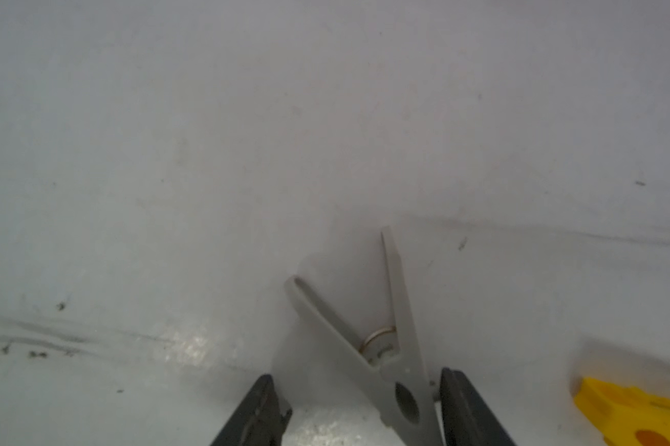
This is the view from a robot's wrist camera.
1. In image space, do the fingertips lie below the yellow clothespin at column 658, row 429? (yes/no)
no
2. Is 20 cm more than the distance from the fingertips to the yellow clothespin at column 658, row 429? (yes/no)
yes
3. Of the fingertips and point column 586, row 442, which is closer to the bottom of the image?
point column 586, row 442
